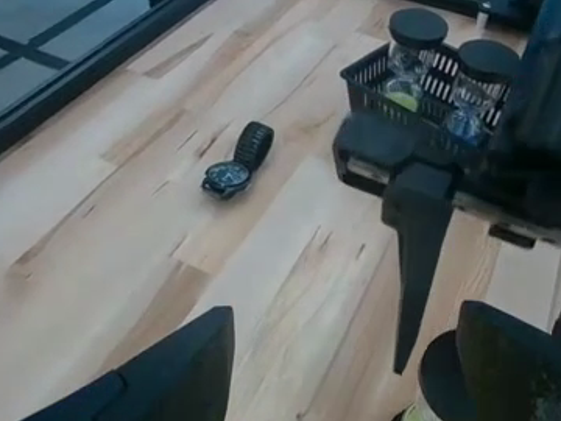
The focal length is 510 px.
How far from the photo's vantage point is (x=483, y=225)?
0.391m

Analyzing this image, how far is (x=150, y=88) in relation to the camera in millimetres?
505

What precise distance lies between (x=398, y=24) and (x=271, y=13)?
25.4 centimetres

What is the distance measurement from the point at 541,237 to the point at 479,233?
0.180 metres

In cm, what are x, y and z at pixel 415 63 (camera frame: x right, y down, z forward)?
(11.0, -11.9, 41.0)

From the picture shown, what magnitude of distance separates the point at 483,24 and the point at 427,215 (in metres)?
0.482

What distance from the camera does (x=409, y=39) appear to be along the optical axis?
38.9cm

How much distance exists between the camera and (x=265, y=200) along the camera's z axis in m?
0.407

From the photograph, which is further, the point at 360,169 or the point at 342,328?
the point at 342,328

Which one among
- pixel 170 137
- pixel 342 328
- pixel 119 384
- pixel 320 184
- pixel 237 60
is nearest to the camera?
pixel 119 384

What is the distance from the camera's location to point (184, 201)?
404 millimetres

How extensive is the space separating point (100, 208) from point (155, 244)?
0.059 m

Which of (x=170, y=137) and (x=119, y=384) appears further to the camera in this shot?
(x=170, y=137)

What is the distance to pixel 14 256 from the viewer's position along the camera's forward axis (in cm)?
36.7

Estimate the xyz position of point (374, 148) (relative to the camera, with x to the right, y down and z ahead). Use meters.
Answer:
(0.040, -0.025, 0.211)

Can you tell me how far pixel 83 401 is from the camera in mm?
64

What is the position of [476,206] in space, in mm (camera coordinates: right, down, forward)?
(85, -2, 214)

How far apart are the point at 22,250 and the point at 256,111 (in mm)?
233

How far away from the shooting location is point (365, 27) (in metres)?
0.595

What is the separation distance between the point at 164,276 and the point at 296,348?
0.352ft

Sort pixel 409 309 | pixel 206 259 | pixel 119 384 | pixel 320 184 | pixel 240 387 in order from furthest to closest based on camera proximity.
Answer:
1. pixel 320 184
2. pixel 206 259
3. pixel 240 387
4. pixel 409 309
5. pixel 119 384

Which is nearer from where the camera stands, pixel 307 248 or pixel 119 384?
pixel 119 384

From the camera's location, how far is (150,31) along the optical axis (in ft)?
1.844
